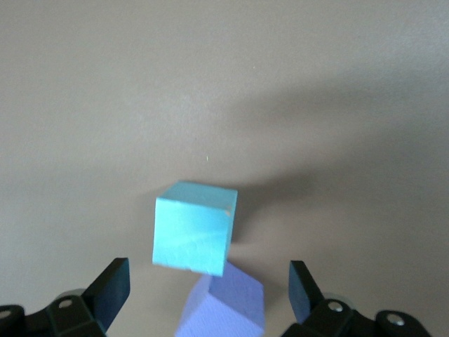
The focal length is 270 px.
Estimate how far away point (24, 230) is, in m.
0.310
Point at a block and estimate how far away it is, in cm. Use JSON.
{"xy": [193, 217], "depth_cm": 21.9}
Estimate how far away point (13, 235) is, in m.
0.314
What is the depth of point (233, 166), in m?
0.265
